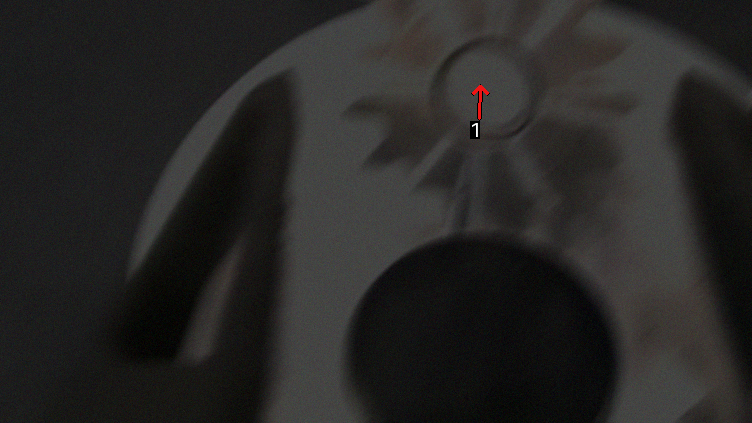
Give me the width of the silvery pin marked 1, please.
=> 0.6 in
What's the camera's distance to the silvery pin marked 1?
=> 4.6 in
